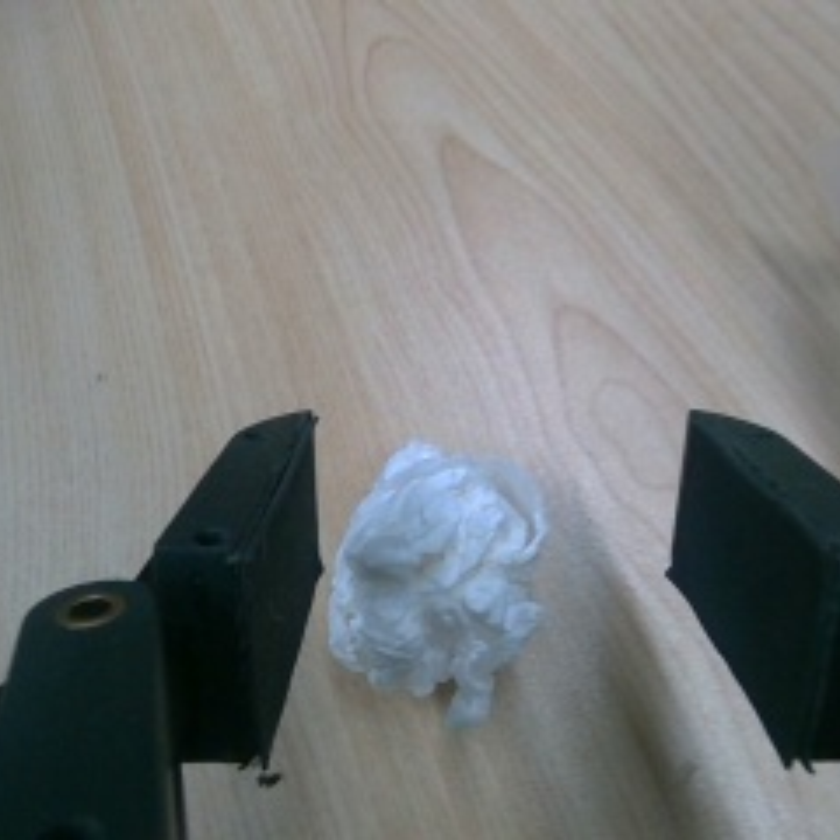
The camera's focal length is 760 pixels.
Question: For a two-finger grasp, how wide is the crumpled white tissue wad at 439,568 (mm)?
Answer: 34

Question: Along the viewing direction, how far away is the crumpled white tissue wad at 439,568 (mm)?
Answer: 122

